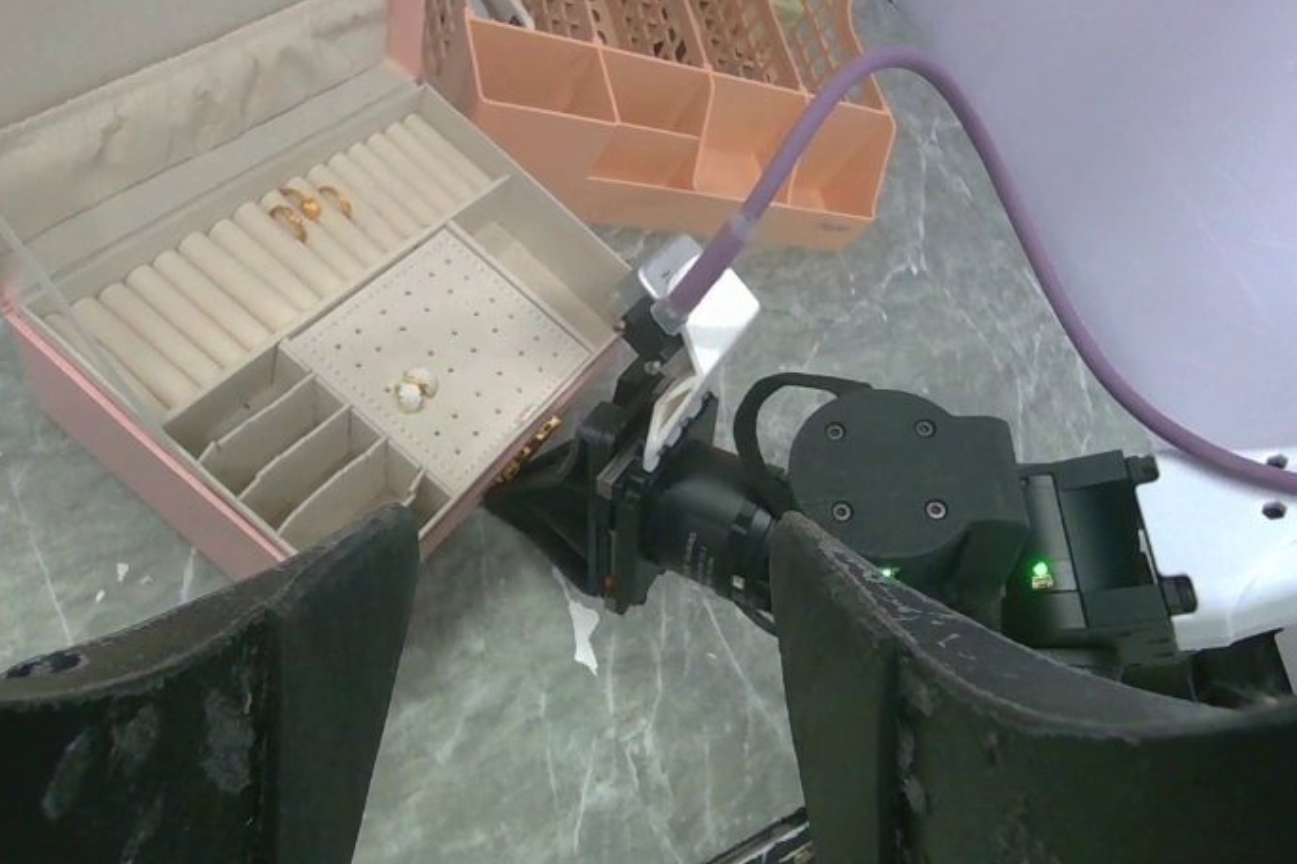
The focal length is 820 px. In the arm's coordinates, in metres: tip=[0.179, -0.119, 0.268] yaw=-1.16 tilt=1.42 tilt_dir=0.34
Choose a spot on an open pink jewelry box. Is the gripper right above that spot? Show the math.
Open pink jewelry box: pixel (110, 441)
Spot straight below the gripper: (351, 731)
Error right in the picture ≈ -0.118 m
Error up in the picture ≈ 0.093 m
Picture right, in the arm's axes = (cos(yaw), sin(yaw)) = (cos(-1.16), sin(-1.16)) = (0.399, -0.917)
Picture up, in the arm's axes = (-sin(yaw), cos(yaw)) = (0.917, 0.399)
Move = error right * picture right + error up * picture up = -0.118 * (0.399, -0.917) + 0.093 * (0.917, 0.399) = (0.038, 0.145) m
Goal = tip + move = (0.179, -0.119) + (0.038, 0.145) = (0.217, 0.026) m
Length of the move = sqrt(0.038^2 + 0.145^2) = 0.150 m
Lined up (within 0.02 m)? 0.150 >= 0.02, so no
